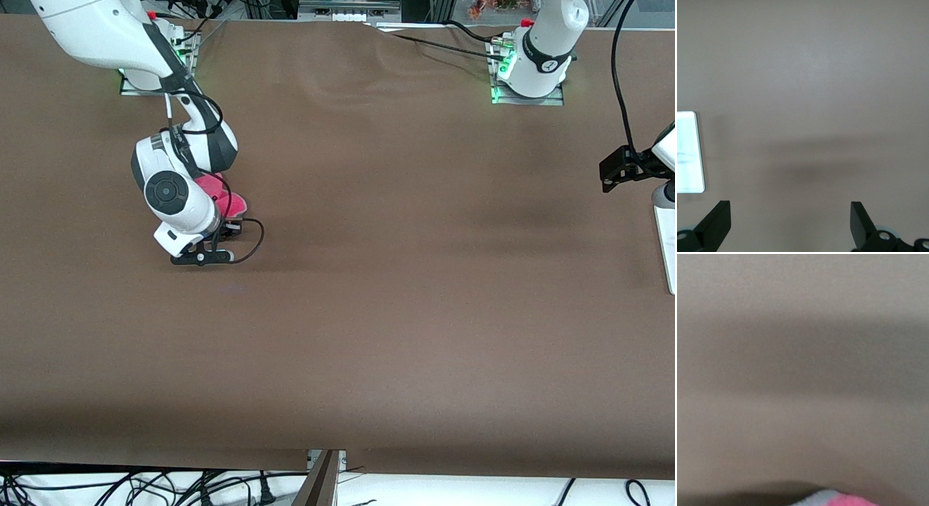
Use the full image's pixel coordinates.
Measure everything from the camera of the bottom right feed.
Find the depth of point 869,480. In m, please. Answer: 0.177 metres
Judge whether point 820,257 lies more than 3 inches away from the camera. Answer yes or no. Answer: yes
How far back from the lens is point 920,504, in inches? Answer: 7.2 inches
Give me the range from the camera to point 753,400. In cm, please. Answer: 16.2 centimetres
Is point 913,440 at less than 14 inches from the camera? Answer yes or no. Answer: yes
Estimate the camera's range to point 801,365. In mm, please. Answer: 160 millimetres
